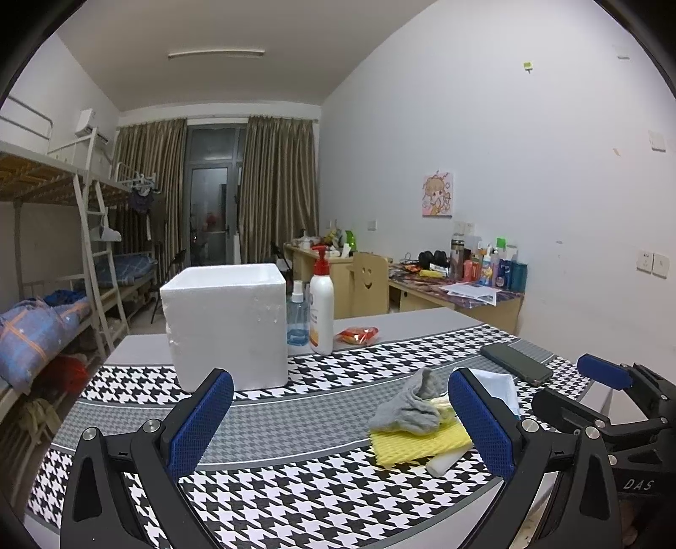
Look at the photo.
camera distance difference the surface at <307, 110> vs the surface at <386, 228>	1.23 m
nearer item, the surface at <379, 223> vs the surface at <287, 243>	The surface at <379, 223>
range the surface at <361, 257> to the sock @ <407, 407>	1.23 m
